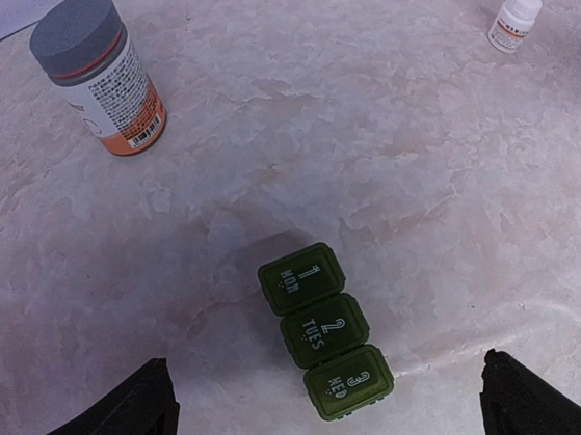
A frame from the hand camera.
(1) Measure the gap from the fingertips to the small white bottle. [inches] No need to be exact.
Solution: That's about 12 inches.
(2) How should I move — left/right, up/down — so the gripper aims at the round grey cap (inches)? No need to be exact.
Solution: Approximately 5 inches to the left and 4 inches up.
